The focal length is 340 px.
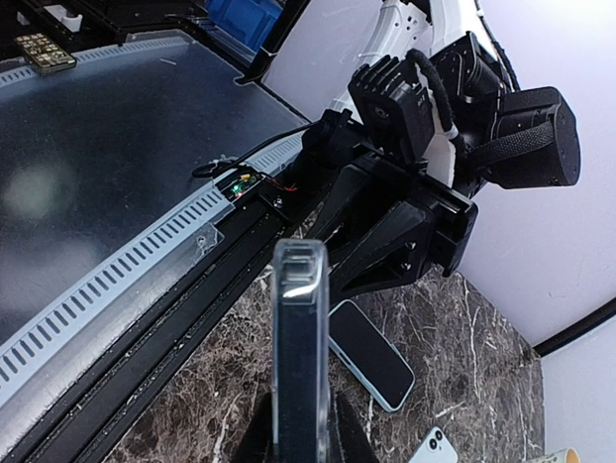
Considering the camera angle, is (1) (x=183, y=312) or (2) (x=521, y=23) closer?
(1) (x=183, y=312)

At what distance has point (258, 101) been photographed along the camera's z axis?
25.65 inches

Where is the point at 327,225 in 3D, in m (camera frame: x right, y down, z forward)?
(0.012, -0.004, 0.203)

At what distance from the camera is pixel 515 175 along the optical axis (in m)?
0.20

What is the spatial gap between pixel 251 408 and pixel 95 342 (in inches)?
6.25

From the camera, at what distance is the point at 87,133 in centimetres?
36.9

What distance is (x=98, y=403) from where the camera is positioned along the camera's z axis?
0.726 feet

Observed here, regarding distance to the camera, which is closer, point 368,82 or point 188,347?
point 368,82

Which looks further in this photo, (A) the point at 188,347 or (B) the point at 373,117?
(A) the point at 188,347

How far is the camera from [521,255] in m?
0.68

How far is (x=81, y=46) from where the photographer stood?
17.92 inches

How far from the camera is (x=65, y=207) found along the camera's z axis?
0.30 metres

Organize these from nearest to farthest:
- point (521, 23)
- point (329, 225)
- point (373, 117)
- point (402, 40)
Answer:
point (373, 117)
point (329, 225)
point (402, 40)
point (521, 23)

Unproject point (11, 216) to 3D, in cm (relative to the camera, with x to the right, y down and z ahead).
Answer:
(-30.3, -1.6, 25.4)

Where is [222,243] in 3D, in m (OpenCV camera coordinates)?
(-0.102, 0.014, 0.396)

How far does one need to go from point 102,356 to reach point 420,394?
39.8cm

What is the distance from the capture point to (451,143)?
0.18 m

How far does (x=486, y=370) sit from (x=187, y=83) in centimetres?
76.7

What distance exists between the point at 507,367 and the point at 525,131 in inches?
23.51

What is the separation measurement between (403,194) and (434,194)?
20 millimetres

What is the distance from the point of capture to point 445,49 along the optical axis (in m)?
0.27

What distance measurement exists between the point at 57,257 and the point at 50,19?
512 mm

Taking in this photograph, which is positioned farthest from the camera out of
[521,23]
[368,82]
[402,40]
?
[521,23]
